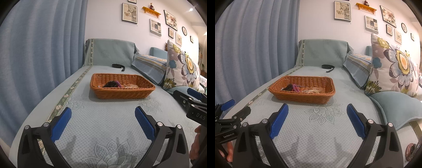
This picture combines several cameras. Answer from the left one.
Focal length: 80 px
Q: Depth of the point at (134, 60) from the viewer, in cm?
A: Maybe 114.9 cm.
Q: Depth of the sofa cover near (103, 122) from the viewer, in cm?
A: Maybe 21.8 cm.
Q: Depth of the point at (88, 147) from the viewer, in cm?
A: Maybe 14.2 cm.
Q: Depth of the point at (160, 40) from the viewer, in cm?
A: Maybe 117.1 cm.
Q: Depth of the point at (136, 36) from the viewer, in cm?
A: Maybe 119.1 cm.
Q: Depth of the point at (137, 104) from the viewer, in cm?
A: Maybe 29.9 cm.
